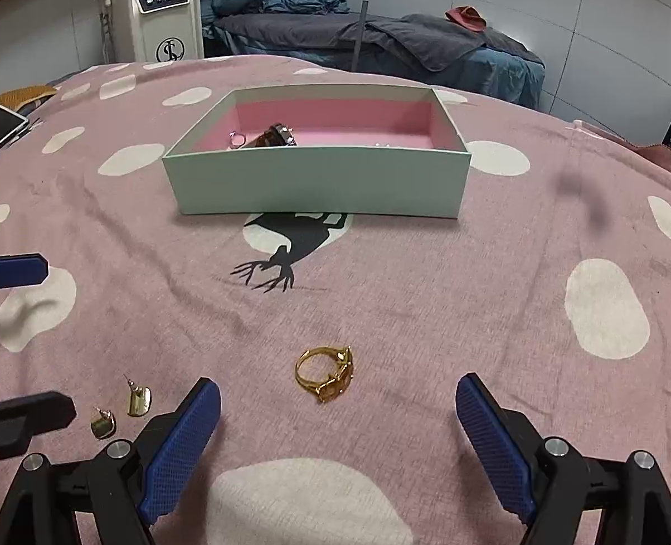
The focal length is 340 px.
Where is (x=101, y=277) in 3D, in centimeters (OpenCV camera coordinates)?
(-14.5, 0.2, 17.6)

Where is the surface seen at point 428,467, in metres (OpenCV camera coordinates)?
(0.033, 0.069, 0.104)

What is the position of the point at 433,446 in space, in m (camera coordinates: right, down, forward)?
(0.036, 0.063, 0.110)

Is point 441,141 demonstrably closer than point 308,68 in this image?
Yes

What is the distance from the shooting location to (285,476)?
0.340ft

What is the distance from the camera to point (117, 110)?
387mm

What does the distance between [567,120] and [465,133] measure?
1.141 m

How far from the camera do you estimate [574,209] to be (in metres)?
0.216

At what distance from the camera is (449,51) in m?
0.694

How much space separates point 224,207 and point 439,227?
0.144m

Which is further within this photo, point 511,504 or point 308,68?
point 308,68

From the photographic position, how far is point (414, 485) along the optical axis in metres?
0.099

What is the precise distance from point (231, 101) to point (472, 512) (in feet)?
1.161

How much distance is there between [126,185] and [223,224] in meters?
0.113

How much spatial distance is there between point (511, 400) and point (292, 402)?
9.0cm

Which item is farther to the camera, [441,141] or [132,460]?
[441,141]

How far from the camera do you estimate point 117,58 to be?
1.066 metres

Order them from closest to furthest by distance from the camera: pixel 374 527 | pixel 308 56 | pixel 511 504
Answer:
pixel 511 504, pixel 374 527, pixel 308 56

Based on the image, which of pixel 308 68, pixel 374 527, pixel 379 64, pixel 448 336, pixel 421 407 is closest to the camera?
pixel 374 527

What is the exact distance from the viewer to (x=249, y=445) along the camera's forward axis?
114 mm

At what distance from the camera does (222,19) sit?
1.419m

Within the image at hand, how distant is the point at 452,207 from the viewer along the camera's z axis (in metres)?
0.210
